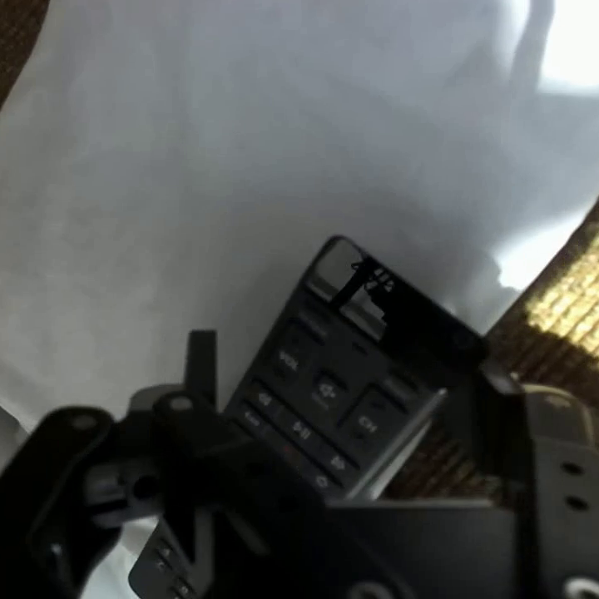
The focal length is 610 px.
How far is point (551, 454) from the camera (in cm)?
9.8
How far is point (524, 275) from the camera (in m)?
0.154
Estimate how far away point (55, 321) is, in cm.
22.8
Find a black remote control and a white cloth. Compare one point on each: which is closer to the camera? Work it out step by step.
Black remote control: pixel (369, 356), depth ~ 15.7 cm
White cloth: pixel (225, 130), depth ~ 18.8 cm
Comparison: 15.7 < 18.8
Closer: black remote control
